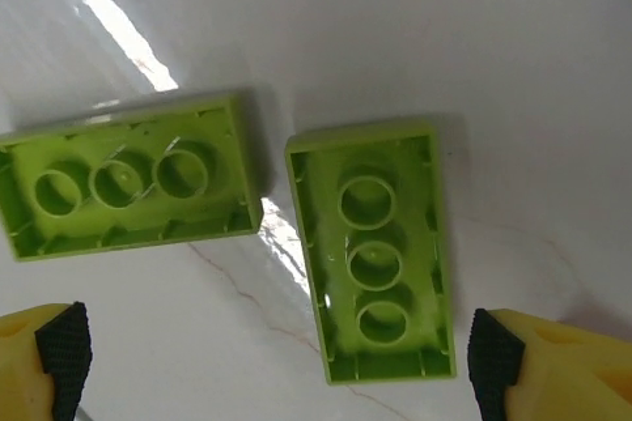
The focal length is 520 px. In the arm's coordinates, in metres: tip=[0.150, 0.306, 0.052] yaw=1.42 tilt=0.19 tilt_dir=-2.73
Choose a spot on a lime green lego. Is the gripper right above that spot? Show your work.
Lime green lego: pixel (367, 182)
Where the gripper would land: (294, 232)
Gap right in the picture ≈ 0.016 m
Gap up in the picture ≈ 0.019 m
Picture right, in the arm's axes = (cos(yaw), sin(yaw)) = (cos(1.42), sin(1.42)) = (0.150, 0.989)
Picture up, in the arm's axes = (-sin(yaw), cos(yaw)) = (-0.989, 0.150)
Move = gap right * picture right + gap up * picture up = 0.016 * (0.150, 0.989) + 0.019 * (-0.989, 0.150) = (-0.016, 0.019) m
Target = tip + move = (0.150, 0.306) + (-0.016, 0.019) = (0.134, 0.325) m
Distance to move = sqrt((-0.016)^2 + 0.019^2) = 0.025 m
Lined up (within 0.02 m)? 0.025 >= 0.02, so no
